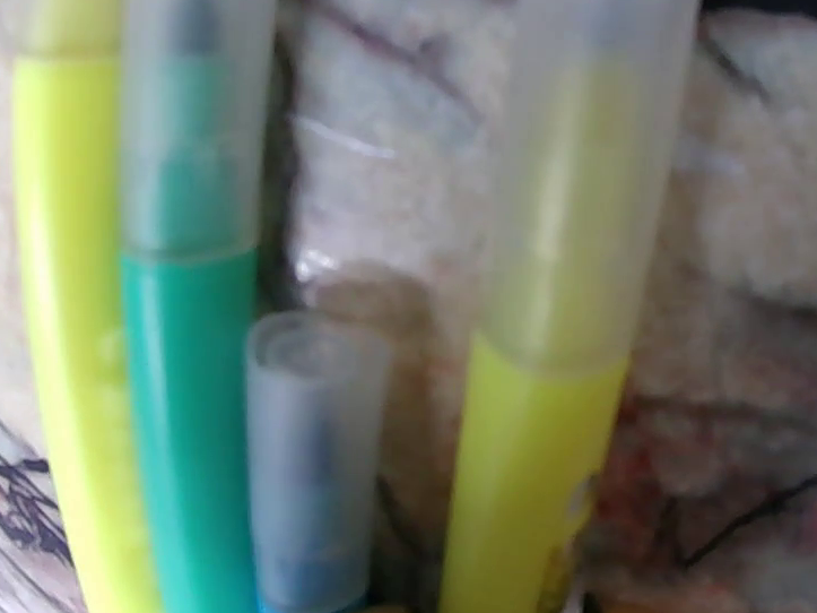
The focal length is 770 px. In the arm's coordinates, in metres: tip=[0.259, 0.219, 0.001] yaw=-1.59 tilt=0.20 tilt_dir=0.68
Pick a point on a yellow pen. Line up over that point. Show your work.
Yellow pen: at (526, 474)
Where the gripper would land: (527, 577)
Error right in the picture ~ 0.001 m
Error up in the picture ~ 0.029 m
Picture right, in the arm's axes = (cos(yaw), sin(yaw)) = (cos(-1.59), sin(-1.59)) = (-0.019, -1.000)
Picture up, in the arm's axes = (-sin(yaw), cos(yaw)) = (1.000, -0.019)
Move = error right * picture right + error up * picture up = 0.001 * (-0.019, -1.000) + 0.029 * (1.000, -0.019) = (0.029, -0.002) m
Goal = tip + move = (0.259, 0.219) + (0.029, -0.002) = (0.288, 0.217) m
Distance to move = sqrt(0.029**2 + (-0.002)**2) = 0.029 m
Lined up before moving (within 0.02 m)? 0.029 >= 0.02, so no
